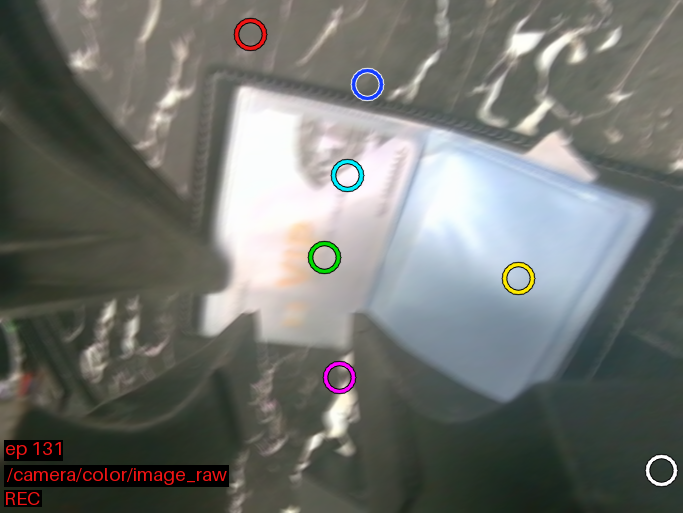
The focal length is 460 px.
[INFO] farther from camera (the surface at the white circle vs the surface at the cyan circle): The surface at the cyan circle.
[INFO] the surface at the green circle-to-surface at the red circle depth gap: 49mm.
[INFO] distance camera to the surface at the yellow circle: 146mm.
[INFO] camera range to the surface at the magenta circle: 210mm.
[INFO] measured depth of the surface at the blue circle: 186mm.
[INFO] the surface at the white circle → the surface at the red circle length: 235mm.
